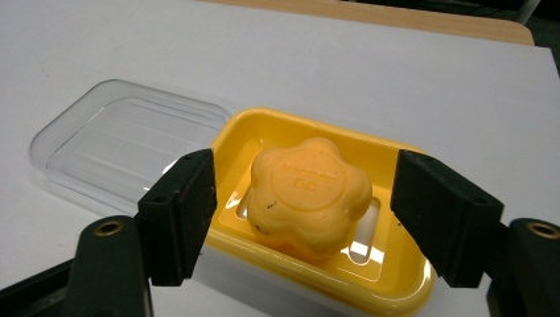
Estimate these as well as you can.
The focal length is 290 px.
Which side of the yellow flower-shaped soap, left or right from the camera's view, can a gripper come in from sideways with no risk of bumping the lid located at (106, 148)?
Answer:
Right.
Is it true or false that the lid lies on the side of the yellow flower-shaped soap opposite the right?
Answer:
True.
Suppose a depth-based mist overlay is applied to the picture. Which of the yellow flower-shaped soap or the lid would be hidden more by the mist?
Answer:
The lid.
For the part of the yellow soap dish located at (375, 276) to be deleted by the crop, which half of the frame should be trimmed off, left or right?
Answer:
Right.
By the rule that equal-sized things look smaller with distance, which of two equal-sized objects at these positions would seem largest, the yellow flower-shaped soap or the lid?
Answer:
The yellow flower-shaped soap.
